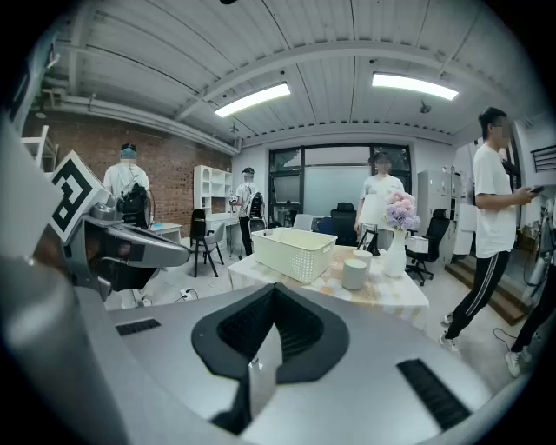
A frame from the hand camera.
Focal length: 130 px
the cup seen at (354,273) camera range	39 cm.
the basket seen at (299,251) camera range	44 cm.
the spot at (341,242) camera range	202 cm.
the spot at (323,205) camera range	310 cm.
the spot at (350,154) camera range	269 cm.
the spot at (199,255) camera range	253 cm.
